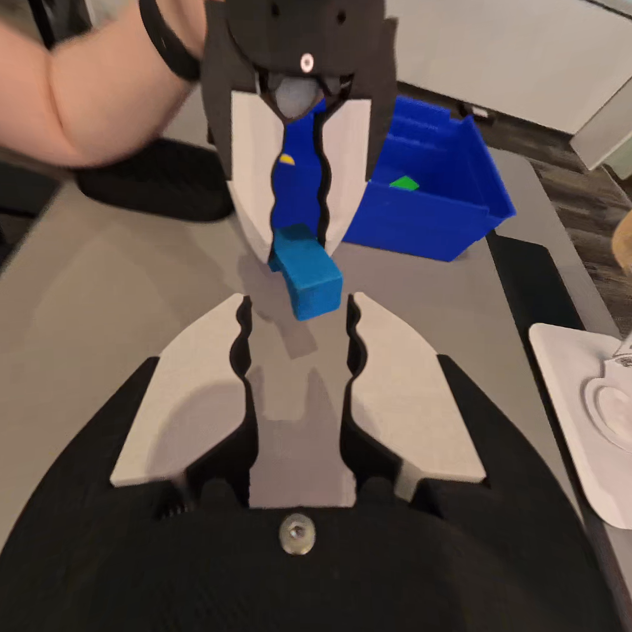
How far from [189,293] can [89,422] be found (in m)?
0.27

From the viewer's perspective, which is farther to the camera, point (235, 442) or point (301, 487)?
point (301, 487)

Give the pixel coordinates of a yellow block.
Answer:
(286,159)

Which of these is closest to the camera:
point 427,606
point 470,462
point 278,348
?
point 427,606

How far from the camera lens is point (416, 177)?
0.54m

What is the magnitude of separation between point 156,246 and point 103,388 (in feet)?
0.53

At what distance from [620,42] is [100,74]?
3529 mm

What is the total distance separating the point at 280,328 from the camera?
1.074 ft

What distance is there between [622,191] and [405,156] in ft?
10.60

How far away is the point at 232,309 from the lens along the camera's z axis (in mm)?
114

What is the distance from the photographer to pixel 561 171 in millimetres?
2531

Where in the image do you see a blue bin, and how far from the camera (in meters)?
(434, 200), 0.346 meters

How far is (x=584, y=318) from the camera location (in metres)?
0.47

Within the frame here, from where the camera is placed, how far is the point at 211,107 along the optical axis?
148 millimetres

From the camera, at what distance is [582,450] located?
34.8cm

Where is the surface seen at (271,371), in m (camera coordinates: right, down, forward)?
(-0.045, 0.054, 0.301)

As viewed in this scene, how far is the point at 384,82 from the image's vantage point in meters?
0.16

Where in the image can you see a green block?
[405, 183]

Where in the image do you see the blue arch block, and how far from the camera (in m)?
[308, 277], 0.184 m

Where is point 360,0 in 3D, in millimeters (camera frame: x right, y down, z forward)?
(19, -140, 139)

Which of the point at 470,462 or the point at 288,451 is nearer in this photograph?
the point at 470,462
